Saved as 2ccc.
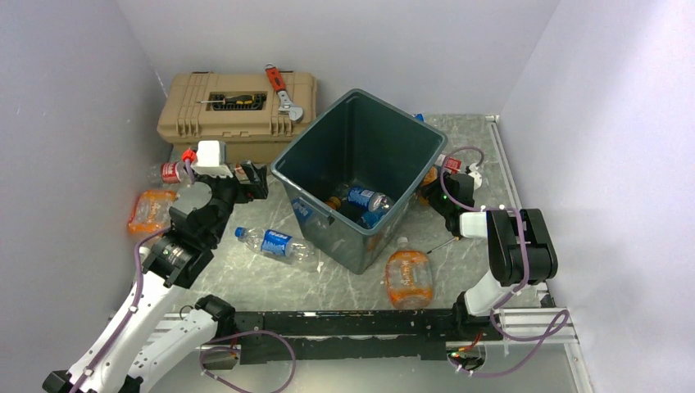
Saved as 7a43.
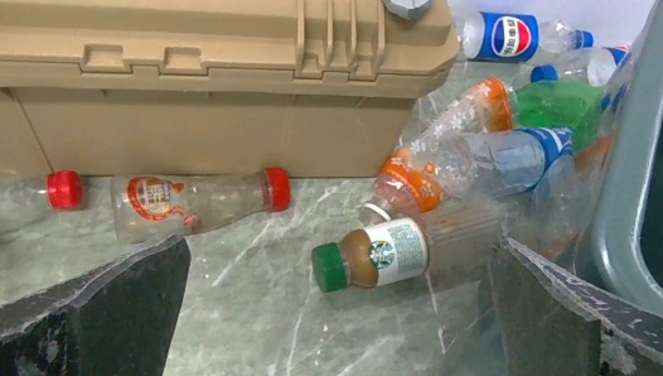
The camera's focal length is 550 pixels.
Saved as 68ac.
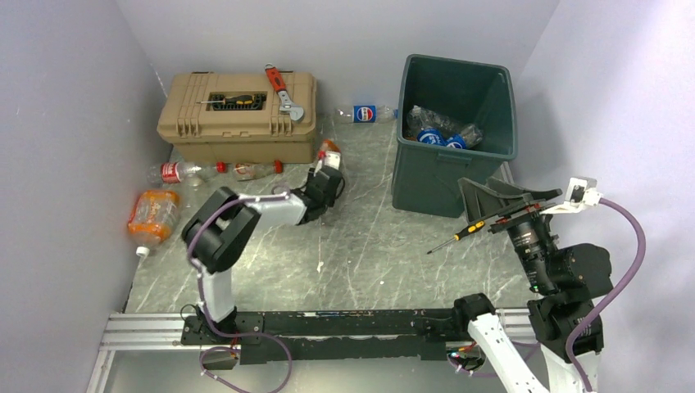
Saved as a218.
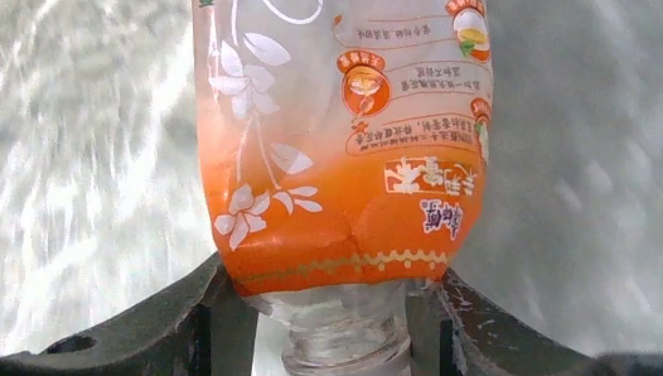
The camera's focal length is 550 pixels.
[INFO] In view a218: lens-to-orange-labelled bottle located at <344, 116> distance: 11.1 cm
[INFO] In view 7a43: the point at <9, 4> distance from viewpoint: 33.5 cm
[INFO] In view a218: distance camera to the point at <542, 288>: 16.1 cm
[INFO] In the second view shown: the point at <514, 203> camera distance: 53.8 cm
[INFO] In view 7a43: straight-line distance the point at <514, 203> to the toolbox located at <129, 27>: 38.3 cm
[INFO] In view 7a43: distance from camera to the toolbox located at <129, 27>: 35.6 cm
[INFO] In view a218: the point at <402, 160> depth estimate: 11.1 cm
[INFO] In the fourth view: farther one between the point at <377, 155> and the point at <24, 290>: The point at <24, 290>
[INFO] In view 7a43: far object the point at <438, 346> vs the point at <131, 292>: The point at <438, 346>
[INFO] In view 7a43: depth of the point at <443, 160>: 51.3 cm
